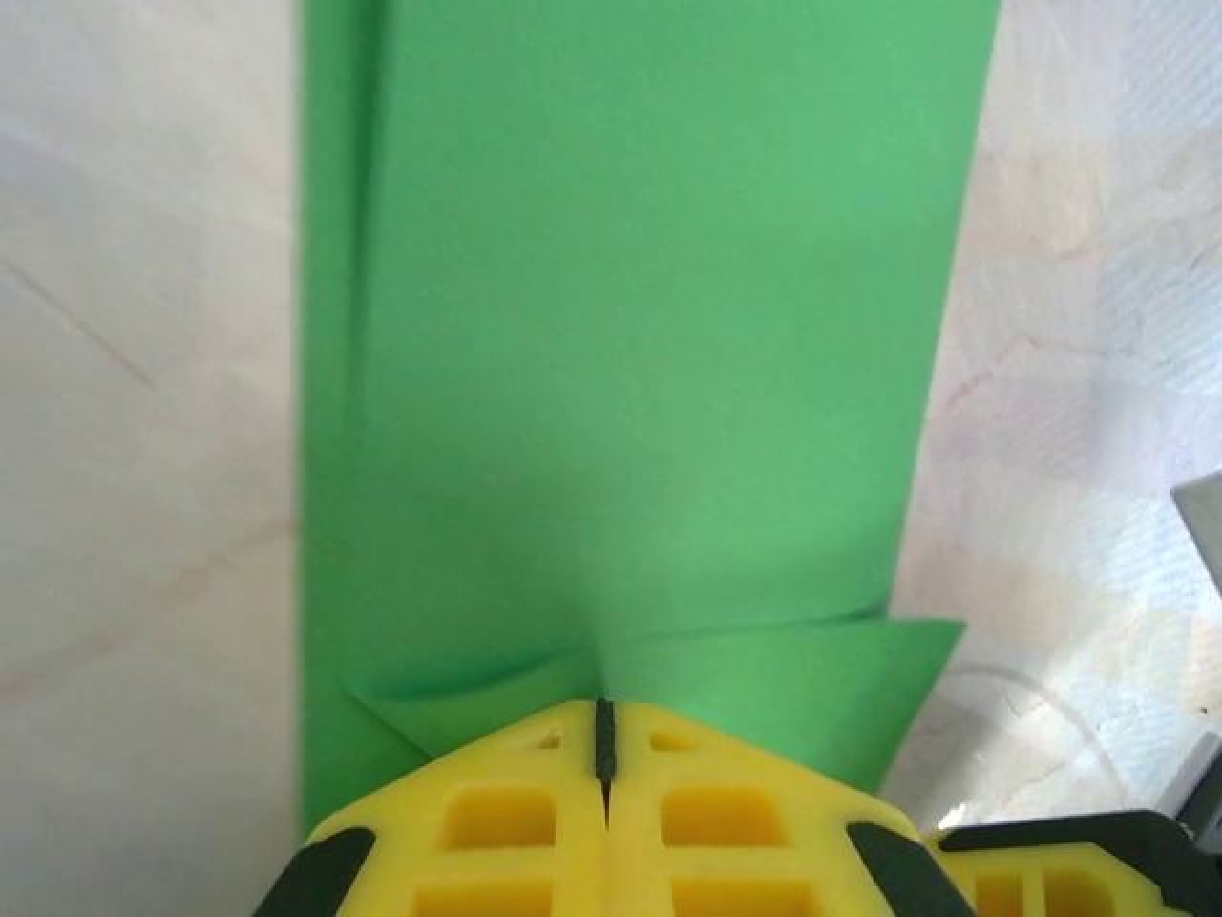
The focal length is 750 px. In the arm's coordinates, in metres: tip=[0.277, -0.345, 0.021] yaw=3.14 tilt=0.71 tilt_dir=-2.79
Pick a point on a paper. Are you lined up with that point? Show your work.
Paper: at (631, 344)
Spot straight below the gripper: (589, 732)
Offset right in the picture ≈ 0.005 m
Offset up in the picture ≈ 0.048 m
Picture right, in the arm's axes = (cos(yaw), sin(yaw)) = (cos(3.14), sin(3.14)) = (-1.000, 0.002)
Picture up, in the arm's axes = (-sin(yaw), cos(yaw)) = (-0.002, -1.000)
Move = offset right * picture right + offset up * picture up = 0.005 * (-1.000, 0.002) + 0.048 * (-0.002, -1.000) = (-0.005, -0.048) m
Goal = tip + move = (0.277, -0.345) + (-0.005, -0.048) = (0.272, -0.393) m
Distance to move = sqrt((-0.005)^2 + (-0.048)^2) = 0.048 m
Lined up (within 0.02 m)? 0.048 >= 0.02, so no
